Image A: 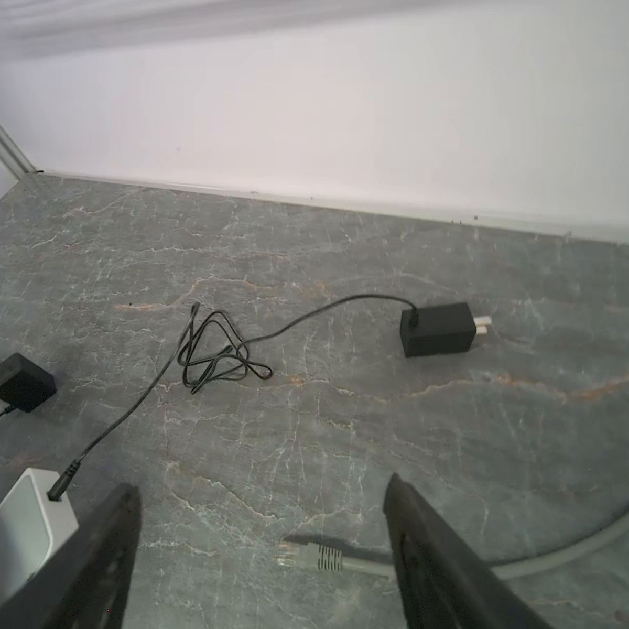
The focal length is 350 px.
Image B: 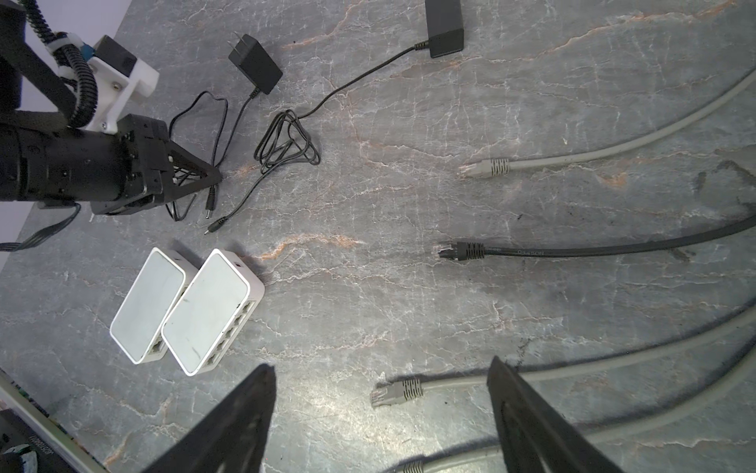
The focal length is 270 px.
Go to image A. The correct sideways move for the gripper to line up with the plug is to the right.
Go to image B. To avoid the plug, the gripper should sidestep right.
